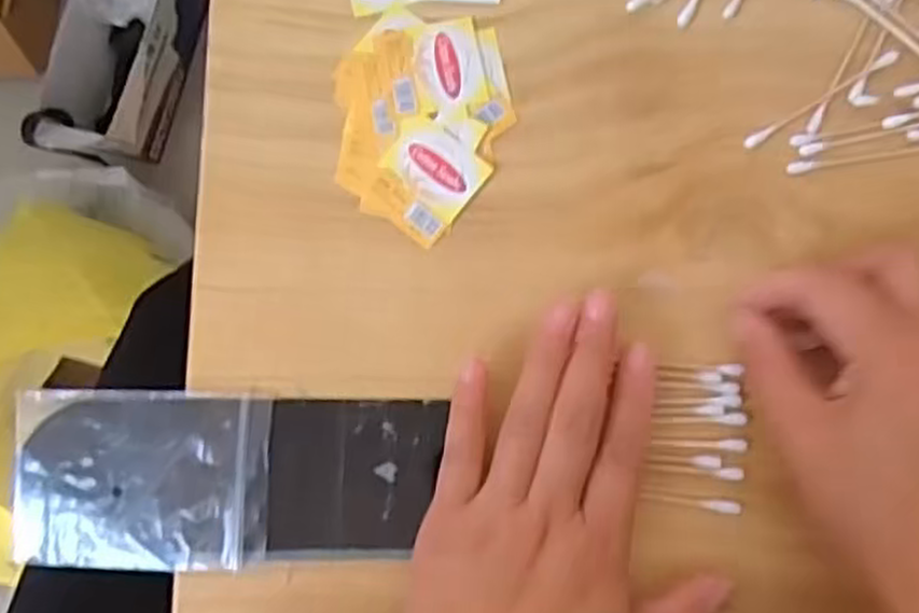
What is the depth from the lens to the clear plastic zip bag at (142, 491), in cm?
31.9
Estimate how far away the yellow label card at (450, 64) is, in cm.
34.3
